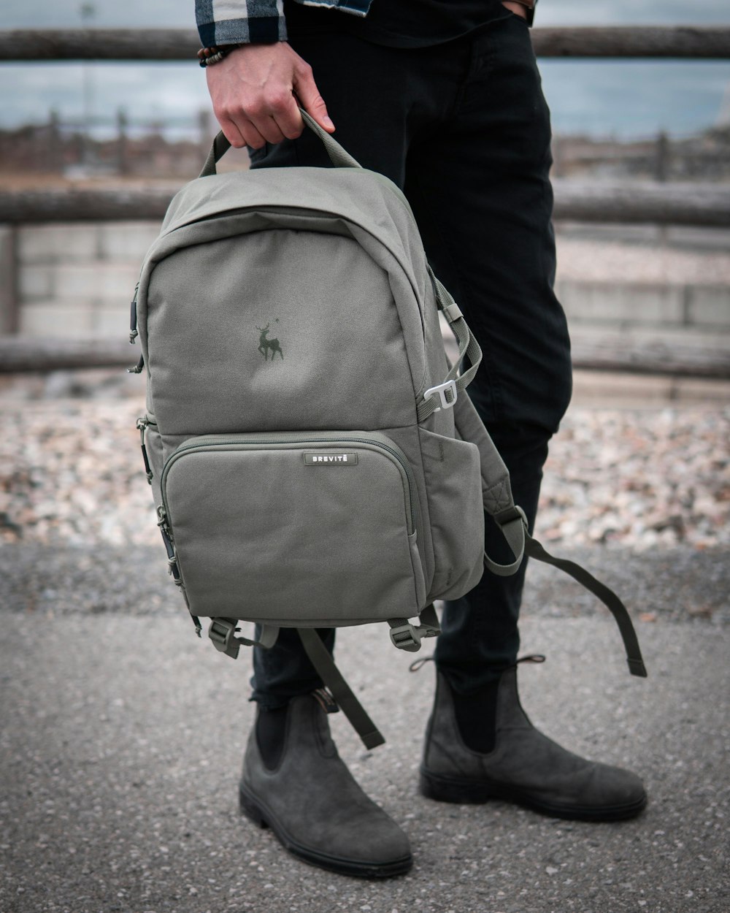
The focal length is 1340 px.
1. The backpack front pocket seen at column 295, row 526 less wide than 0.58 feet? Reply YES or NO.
NO
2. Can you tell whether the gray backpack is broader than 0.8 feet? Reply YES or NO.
YES
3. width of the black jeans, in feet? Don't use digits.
one foot
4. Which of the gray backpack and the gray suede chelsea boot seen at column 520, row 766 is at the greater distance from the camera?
the gray suede chelsea boot
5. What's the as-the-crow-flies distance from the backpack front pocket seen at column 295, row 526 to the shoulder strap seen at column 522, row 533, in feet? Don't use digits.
one foot
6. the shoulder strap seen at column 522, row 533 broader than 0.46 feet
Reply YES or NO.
NO
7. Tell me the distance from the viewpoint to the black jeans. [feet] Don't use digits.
five feet
